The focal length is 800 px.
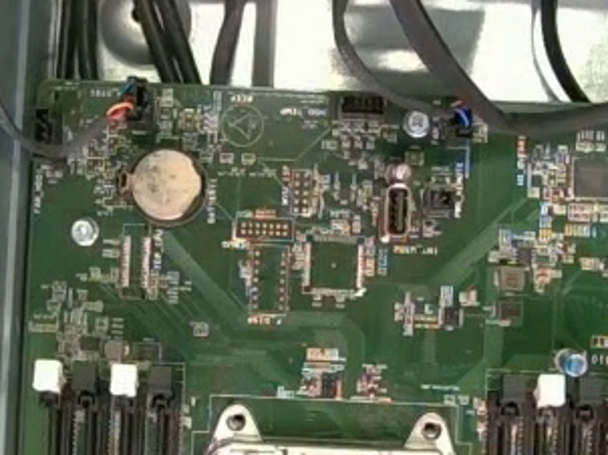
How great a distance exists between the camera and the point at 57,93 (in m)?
0.235

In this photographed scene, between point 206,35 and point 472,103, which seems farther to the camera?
point 206,35

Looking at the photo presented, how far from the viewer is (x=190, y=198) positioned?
0.225 m

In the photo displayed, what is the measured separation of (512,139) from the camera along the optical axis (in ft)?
0.765

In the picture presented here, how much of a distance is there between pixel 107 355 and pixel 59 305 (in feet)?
0.068

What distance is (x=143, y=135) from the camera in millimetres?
233

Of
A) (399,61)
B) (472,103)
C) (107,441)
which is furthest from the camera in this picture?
(399,61)

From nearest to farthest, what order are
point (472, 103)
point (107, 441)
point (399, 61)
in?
point (472, 103) → point (107, 441) → point (399, 61)

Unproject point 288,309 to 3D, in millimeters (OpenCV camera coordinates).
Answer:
(-4, 24, 229)

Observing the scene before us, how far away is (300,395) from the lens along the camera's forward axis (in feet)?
0.744

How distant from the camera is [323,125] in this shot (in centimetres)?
23.4

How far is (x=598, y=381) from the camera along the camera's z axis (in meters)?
0.210

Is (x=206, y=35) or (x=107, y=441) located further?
(x=206, y=35)

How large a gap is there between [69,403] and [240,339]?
0.167 feet

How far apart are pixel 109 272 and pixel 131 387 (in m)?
0.037

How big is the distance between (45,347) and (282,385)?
69mm

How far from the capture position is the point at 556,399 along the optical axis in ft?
0.688

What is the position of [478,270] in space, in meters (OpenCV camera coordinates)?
(0.050, 0.013, 0.230)

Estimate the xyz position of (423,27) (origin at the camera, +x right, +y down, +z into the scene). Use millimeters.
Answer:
(26, -44, 177)

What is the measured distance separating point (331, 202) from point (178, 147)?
47mm

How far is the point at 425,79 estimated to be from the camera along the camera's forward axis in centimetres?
24.3

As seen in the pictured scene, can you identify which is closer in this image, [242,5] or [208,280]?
[208,280]

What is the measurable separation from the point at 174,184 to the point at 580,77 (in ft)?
0.419
